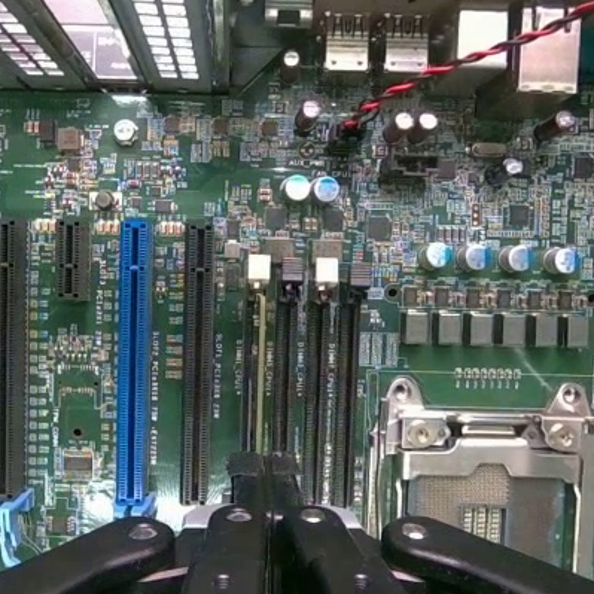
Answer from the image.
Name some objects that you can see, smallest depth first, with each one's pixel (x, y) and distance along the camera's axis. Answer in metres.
- silver cylindrical capacitor: [563, 121], 0.180 m
- silver cylindrical capacitor: [401, 125], 0.180 m
- silver cylindrical capacitor: [514, 259], 0.185 m
- silver cylindrical capacitor: [560, 261], 0.185 m
- silver cylindrical capacitor: [472, 256], 0.185 m
- black RAM slot: [73, 249], 0.186 m
- silver cylindrical capacitor: [436, 255], 0.186 m
- blue PCIe slot: [133, 497], 0.187 m
- black PCIe slot: [198, 340], 0.191 m

